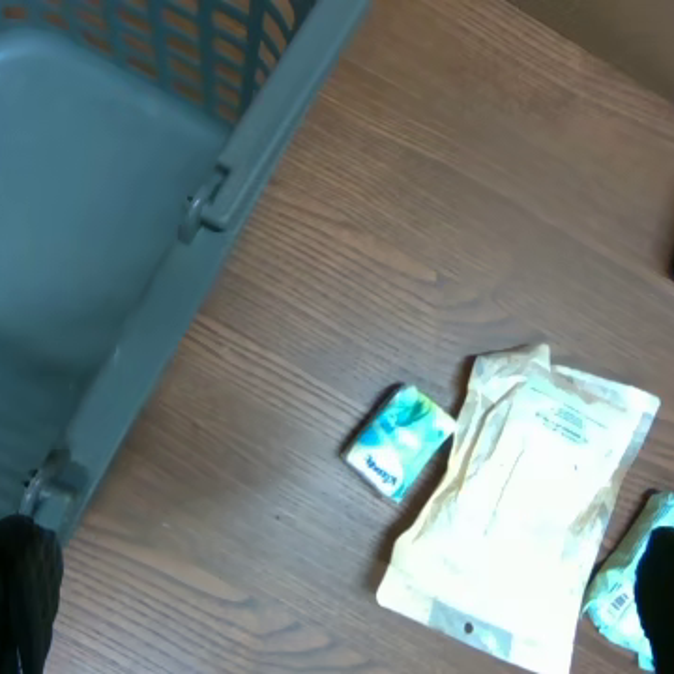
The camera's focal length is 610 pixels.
sideways offset of the beige pouch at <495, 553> from fingertips:
right 0.111 metres
the pale green packet at <407, 431> lateral offset from jaws:
right 0.048 metres
